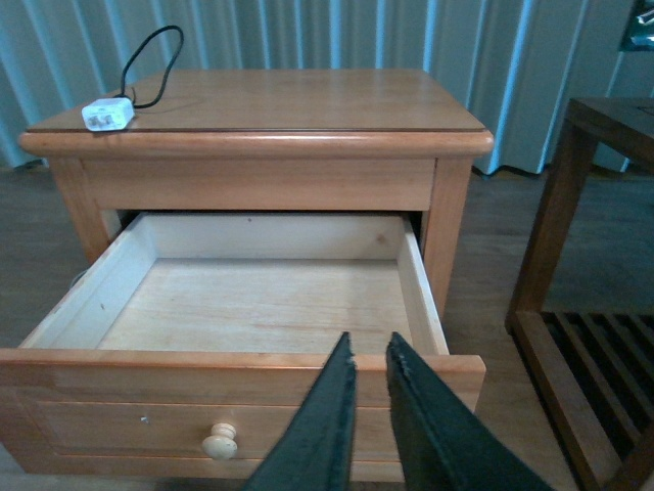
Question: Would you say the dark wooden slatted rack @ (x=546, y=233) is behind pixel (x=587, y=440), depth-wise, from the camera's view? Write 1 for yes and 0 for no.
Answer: 1

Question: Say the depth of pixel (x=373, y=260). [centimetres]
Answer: It's 54.3 centimetres away.

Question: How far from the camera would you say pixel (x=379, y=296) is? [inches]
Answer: Depth: 19.1 inches.

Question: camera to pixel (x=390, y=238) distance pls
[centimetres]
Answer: It's roughly 52.3 centimetres from the lens.

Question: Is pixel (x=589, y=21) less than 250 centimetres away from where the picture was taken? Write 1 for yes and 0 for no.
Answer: 1

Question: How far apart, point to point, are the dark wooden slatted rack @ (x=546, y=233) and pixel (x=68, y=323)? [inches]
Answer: Approximately 28.1 inches.

